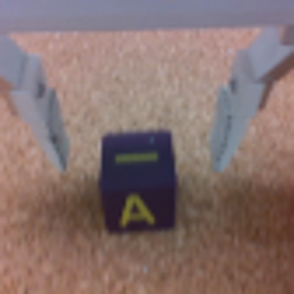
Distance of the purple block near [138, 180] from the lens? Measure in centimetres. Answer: Looks like 16.0 centimetres.
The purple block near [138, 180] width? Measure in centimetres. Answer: Close to 3.0 centimetres.
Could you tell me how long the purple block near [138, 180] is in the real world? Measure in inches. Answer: About 1.8 inches, I think.
